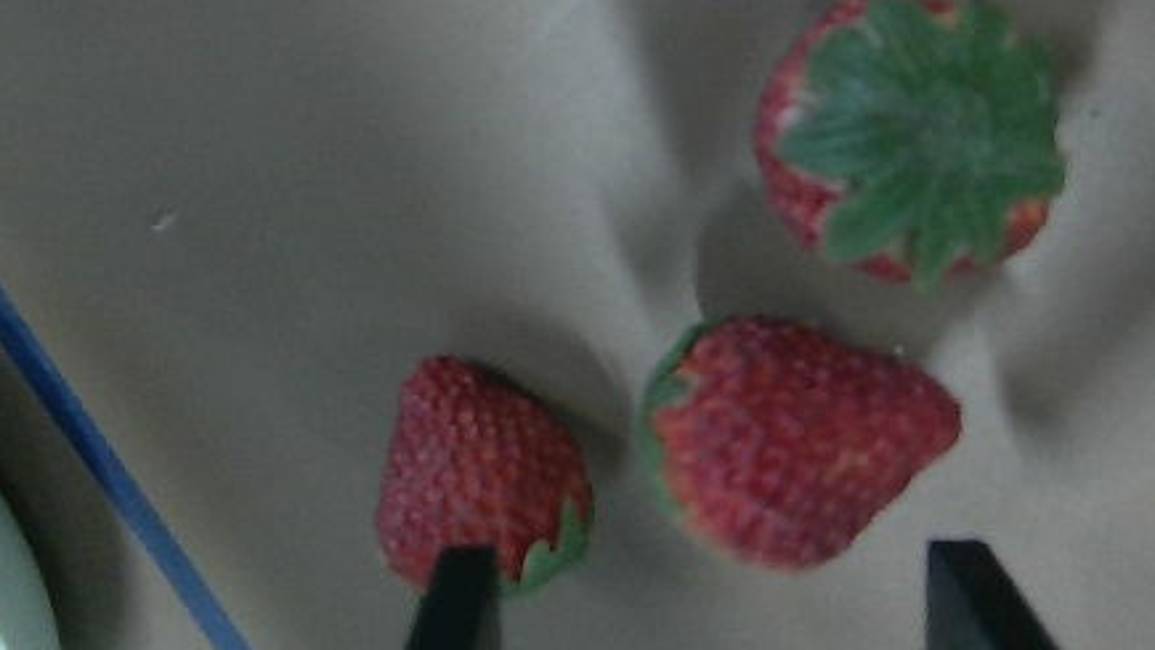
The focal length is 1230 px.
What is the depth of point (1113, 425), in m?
0.158
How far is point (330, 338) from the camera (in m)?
0.197
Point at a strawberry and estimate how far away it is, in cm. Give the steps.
Location: (781, 433)
Endpoints: (689, 332), (873, 516)
Span in the image = √((873 − 689)² + (516 − 332)²) = 260 px
Actual span ≈ 3.2 cm
Distance from the camera = focal length × actual span ÷ span in the image = 1230 × 3.2 ÷ 260 = 15.1 cm
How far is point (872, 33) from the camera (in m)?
0.120
